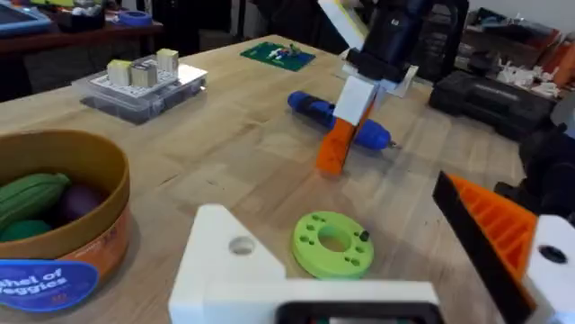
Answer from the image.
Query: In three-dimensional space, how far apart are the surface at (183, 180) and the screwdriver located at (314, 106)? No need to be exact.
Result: 280 mm
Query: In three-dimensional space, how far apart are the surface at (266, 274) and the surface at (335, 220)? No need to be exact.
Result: 289 mm
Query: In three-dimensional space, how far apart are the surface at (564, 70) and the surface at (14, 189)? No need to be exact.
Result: 1707 mm
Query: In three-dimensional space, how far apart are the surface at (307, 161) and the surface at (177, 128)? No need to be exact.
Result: 213 mm
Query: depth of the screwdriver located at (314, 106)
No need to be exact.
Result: 593 mm
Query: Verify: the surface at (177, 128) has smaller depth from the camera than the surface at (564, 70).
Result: yep
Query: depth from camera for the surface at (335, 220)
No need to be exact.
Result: 379 mm
